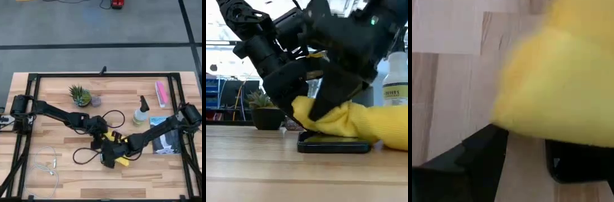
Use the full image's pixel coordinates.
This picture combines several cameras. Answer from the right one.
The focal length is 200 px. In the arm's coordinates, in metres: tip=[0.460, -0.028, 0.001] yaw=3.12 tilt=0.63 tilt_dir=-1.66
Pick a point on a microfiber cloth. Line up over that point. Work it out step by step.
Microfiber cloth: at (611, 85)
Where the gripper would land: (552, 128)
Offset right in the picture ≈ 0.022 m
Offset up in the picture ≈ 0.015 m
Picture right, in the arm's axes = (cos(yaw), sin(yaw)) = (cos(3.12), sin(3.12)) = (-1.000, 0.022)
Picture up, in the arm's axes = (-sin(yaw), cos(yaw)) = (-0.022, -1.000)
Move = offset right × picture right + offset up × picture up = 0.022 × (-1.000, 0.022) + 0.015 × (-0.022, -1.000) = (-0.022, -0.015) m
Goal = tip + move = (0.460, -0.028) + (-0.022, -0.015) = (0.438, -0.043) m
Length of the move = √((-0.022)² + (-0.015)²) = 0.027 m
Lined up to begin with (within 0.02 m)? 0.027 ≥ 0.02, so no
